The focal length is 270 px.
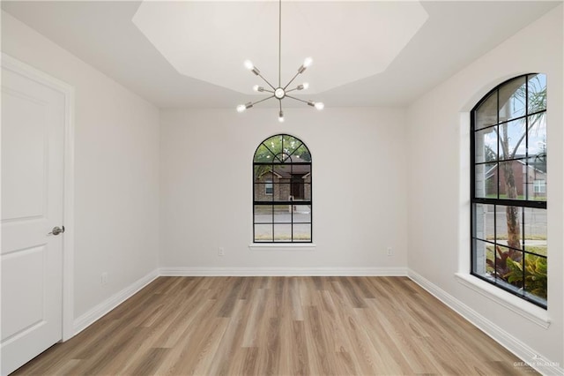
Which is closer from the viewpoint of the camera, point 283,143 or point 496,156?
point 496,156

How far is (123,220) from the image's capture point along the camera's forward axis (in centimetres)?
329

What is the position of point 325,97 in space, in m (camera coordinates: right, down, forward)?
(0.59, -1.23, 3.65)

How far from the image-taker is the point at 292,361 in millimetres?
2062

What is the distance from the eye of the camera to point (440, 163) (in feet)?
10.7

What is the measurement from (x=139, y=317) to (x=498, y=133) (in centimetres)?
402

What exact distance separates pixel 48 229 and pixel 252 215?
2.46m

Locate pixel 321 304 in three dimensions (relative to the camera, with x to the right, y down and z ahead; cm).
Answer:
(45, 133, 309)

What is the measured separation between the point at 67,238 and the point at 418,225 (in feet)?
13.5

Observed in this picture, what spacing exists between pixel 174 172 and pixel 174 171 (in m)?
0.01

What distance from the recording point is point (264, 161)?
4281 mm

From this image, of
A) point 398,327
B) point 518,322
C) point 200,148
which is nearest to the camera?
point 518,322

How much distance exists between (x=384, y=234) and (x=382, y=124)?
1.70 meters

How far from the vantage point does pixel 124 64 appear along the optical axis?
8.91 feet

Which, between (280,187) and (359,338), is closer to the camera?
(359,338)

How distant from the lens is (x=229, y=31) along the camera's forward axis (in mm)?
2381

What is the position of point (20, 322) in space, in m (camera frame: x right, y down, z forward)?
(-1.96, 1.01, 2.01)

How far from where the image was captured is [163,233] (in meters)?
4.18

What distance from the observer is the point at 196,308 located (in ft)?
9.79

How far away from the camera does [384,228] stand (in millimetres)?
4148

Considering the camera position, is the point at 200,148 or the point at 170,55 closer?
the point at 170,55

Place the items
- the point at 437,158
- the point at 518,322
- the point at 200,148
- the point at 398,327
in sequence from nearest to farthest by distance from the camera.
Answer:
the point at 518,322 → the point at 398,327 → the point at 437,158 → the point at 200,148

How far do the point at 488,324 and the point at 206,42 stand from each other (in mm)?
3674
